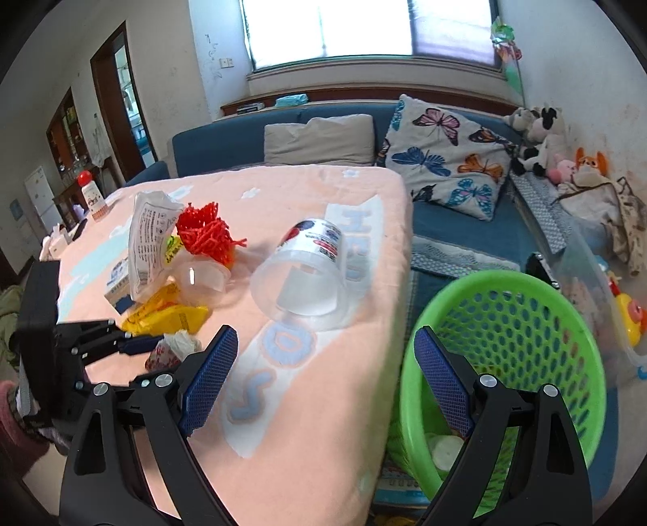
Depth estimate for the blue sofa seen at column 226, row 150, please. Give it in centimetres. Roughly is fine.
133

What is the depth value of the green basket seen at column 505, row 279 in centimetres? Roughly is fine.
22

How far away from the viewer does pixel column 201, row 228 sit in centimetres? Roughly is fine.
25

